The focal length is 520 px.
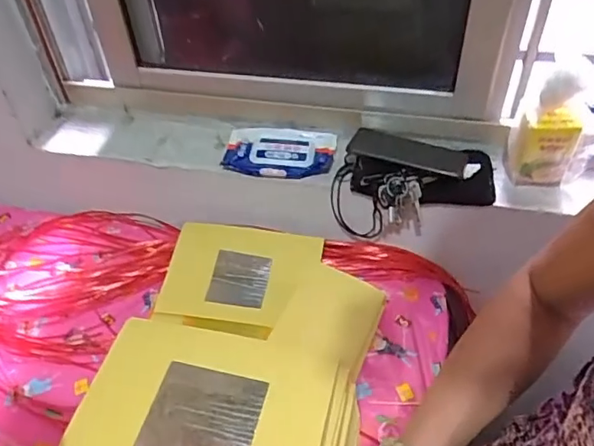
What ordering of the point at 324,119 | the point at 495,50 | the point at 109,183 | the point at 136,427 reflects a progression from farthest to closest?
the point at 109,183, the point at 324,119, the point at 495,50, the point at 136,427

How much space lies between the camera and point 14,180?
0.974m

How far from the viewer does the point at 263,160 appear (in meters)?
0.795

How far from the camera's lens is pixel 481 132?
764 millimetres

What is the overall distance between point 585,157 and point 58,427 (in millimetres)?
777

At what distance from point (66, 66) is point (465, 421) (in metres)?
0.917

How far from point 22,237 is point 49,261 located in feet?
0.275

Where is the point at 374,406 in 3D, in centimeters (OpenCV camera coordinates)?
(9.9, 23.4, 66.5)

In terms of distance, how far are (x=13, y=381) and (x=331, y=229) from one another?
1.644 feet

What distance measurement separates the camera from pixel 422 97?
750 mm

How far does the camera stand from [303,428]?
47.6 cm

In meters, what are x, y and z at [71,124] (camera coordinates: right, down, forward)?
(-0.406, -0.177, 0.940)

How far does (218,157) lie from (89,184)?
253mm

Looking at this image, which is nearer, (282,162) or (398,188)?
(398,188)

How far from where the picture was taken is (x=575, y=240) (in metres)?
0.384

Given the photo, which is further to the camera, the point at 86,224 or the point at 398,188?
the point at 86,224

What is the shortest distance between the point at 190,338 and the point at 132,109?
20.60 inches

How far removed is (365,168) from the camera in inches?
29.42

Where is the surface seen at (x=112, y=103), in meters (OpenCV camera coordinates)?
(-0.329, -0.214, 0.934)

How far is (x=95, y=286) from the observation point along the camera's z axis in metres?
0.821

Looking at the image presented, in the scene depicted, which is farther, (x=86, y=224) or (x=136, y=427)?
(x=86, y=224)

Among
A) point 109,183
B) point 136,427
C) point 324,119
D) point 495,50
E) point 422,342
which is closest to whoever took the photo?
point 136,427

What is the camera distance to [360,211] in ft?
2.545
